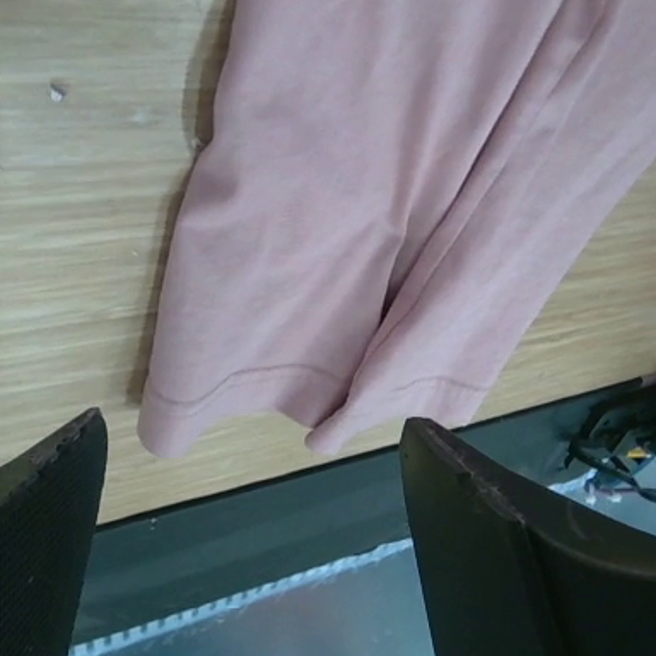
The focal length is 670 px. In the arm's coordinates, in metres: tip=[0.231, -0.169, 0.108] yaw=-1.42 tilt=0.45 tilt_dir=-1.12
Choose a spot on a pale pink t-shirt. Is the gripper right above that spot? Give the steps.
Pale pink t-shirt: at (445, 96)
Spot straight below the gripper: (128, 202)
Offset right in the picture ≈ 0.119 m
Offset up in the picture ≈ 0.016 m
Picture right, in the arm's axes = (cos(yaw), sin(yaw)) = (cos(-1.42), sin(-1.42)) = (0.150, -0.989)
Picture up, in the arm's axes = (-sin(yaw), cos(yaw)) = (0.989, 0.150)
Move = offset right × picture right + offset up × picture up = 0.119 × (0.150, -0.989) + 0.016 × (0.989, 0.150) = (0.034, -0.115) m
Goal = tip + move = (0.231, -0.169) + (0.034, -0.115) = (0.265, -0.284) m
Length of the move = √(0.034² + (-0.115)²) = 0.120 m
Lined up (within 0.02 m)? 0.120 ≥ 0.02, so no
